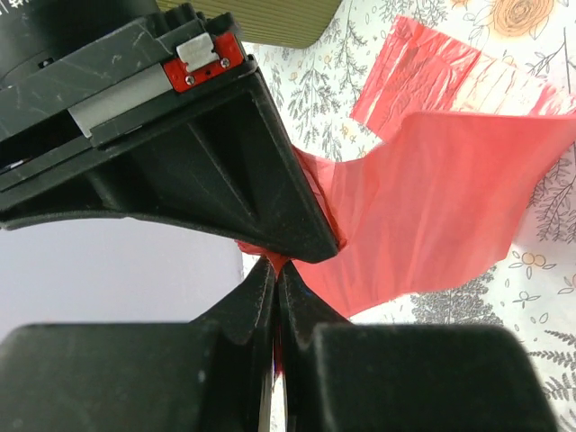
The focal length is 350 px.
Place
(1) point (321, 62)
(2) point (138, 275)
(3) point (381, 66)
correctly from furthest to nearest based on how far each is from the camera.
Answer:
(2) point (138, 275)
(1) point (321, 62)
(3) point (381, 66)

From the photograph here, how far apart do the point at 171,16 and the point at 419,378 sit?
9.4cm

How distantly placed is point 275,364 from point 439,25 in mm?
343

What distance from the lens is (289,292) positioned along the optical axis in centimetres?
9.9

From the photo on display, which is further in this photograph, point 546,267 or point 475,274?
point 475,274

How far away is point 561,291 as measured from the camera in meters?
0.268

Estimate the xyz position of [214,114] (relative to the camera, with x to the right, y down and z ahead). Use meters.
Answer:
(-0.021, -0.032, 0.109)

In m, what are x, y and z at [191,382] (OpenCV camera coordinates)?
(-0.008, 0.014, 0.031)

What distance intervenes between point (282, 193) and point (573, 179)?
0.818 ft

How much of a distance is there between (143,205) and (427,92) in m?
0.310

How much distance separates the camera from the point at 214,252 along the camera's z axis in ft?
2.136

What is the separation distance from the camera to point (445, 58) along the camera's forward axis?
0.320 metres

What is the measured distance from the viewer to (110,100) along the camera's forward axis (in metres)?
0.091

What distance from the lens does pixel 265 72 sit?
0.549 meters

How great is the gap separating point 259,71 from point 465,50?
0.288 meters

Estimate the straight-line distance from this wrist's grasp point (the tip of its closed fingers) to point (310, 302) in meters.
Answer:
0.059

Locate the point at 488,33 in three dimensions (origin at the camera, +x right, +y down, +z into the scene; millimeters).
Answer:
(173, -155, 291)

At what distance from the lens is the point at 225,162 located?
11.9 centimetres

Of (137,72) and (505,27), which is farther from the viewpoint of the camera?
(505,27)

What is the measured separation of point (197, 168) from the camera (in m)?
0.121

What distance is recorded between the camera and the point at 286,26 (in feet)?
1.344

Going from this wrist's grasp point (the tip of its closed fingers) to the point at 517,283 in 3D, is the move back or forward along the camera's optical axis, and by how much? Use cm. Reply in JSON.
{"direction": "forward", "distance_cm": 14.2}

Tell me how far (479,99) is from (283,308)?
11.79 inches

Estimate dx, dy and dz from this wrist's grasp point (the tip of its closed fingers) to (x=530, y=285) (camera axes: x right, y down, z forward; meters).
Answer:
(0.205, 0.036, 0.134)

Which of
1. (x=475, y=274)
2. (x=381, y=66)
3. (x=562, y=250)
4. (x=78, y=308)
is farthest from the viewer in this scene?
(x=78, y=308)

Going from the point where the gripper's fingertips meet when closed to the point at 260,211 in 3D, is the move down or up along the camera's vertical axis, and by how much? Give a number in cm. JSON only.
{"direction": "up", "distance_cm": 2.1}

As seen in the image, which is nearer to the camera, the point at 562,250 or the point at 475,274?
the point at 562,250
